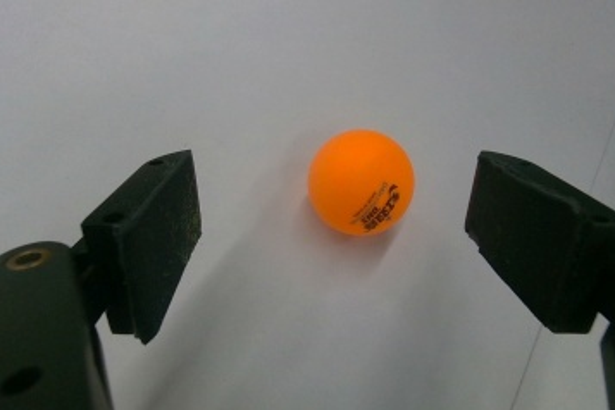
(1) How far into the scene is the orange ball, counting from the camera (cm)? Roughly is fine. Format: JSON
Solution: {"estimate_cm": 13}
(2) gripper aperture needed for the orange ball (cm)? Roughly is fine. Format: JSON
Solution: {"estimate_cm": 4}
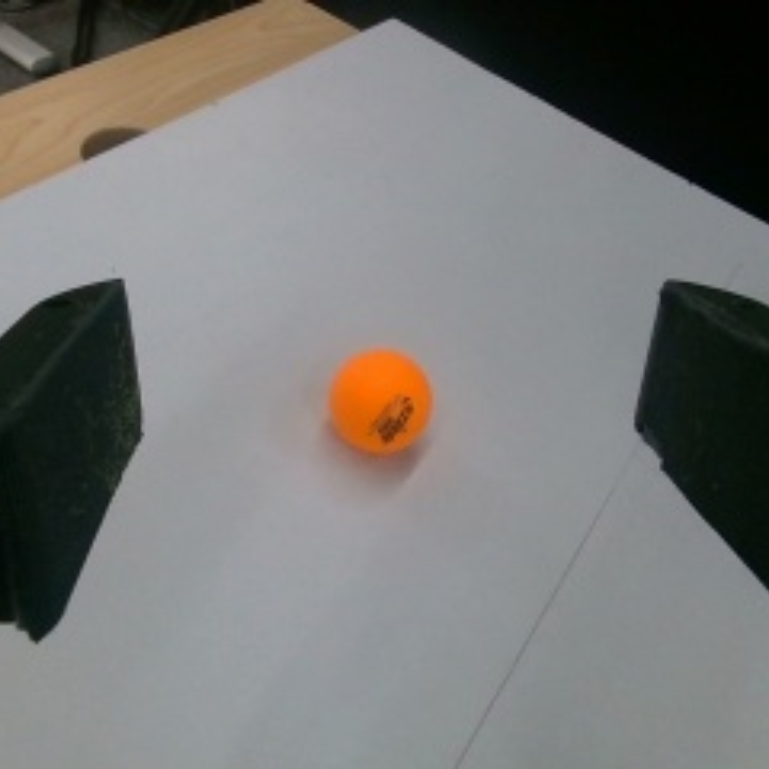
(3) How far into the scene is the orange ball, counting from the camera (cm)? Roughly is fine. Format: JSON
Solution: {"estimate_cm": 25}
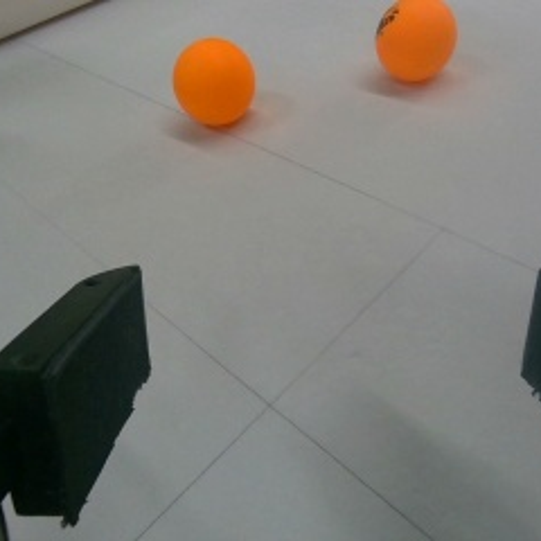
(4) How far into the scene is the orange ball at (213, 66), counting from the camera (cm)? Roughly is fine. Format: JSON
Solution: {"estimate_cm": 22}
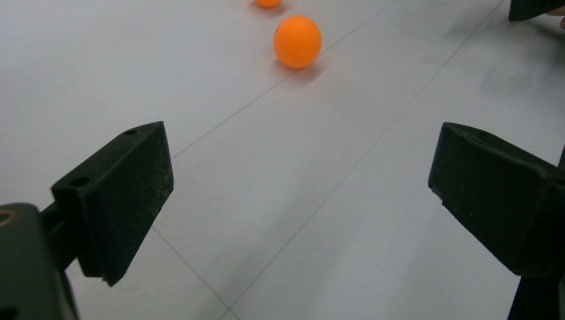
(5) How far into the scene is the orange ball at (297, 43), counting from the camera (cm)? Roughly is fine. Format: JSON
Solution: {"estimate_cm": 22}
